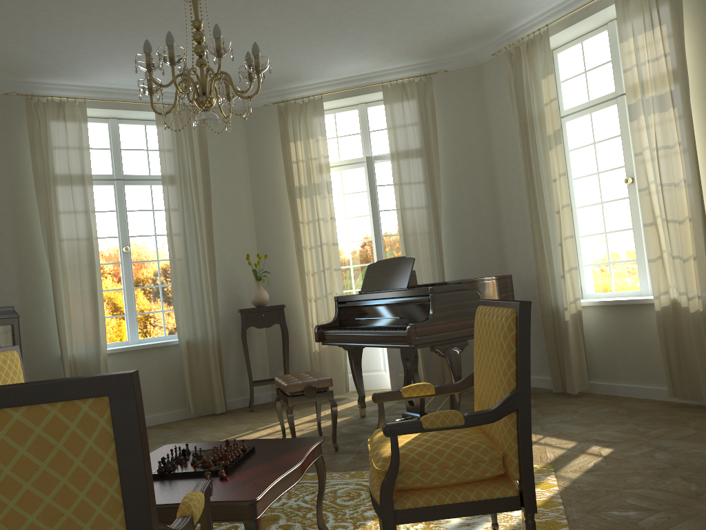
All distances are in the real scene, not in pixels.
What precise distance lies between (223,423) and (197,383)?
683mm

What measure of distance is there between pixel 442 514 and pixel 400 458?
0.81 feet

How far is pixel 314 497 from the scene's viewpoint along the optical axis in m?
3.62

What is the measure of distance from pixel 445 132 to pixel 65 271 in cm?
422

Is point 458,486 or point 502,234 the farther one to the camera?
point 502,234

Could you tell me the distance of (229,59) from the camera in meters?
6.07

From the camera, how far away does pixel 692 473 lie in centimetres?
335

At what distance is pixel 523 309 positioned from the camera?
2.28 m

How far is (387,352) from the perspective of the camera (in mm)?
6869

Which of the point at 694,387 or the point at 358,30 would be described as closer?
the point at 694,387

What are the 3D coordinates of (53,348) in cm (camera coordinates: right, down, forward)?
(-297, 82, 607)

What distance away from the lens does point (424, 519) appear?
7.35 feet

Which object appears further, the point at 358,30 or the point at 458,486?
the point at 358,30

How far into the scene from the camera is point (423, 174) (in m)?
6.63

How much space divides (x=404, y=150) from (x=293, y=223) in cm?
150

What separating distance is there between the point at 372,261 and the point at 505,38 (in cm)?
282

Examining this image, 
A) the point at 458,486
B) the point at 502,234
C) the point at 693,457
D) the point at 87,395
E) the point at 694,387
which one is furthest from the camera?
the point at 502,234

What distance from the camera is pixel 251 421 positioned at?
6.10 meters

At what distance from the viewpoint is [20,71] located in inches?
229

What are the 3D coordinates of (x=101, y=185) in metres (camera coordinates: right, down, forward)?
(-2.78, -0.87, 6.74)

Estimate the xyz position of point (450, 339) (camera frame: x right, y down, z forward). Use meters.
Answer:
(0.73, 0.55, 4.58)

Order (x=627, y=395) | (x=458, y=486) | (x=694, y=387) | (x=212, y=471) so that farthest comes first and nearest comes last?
1. (x=627, y=395)
2. (x=694, y=387)
3. (x=212, y=471)
4. (x=458, y=486)

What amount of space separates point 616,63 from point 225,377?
514cm
